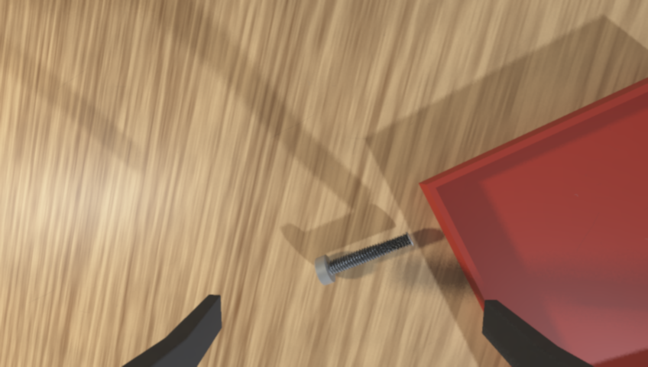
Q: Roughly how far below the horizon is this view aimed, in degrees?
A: 80
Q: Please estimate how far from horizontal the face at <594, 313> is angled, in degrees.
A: 0
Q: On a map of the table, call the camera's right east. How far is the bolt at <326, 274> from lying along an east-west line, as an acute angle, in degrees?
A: 24
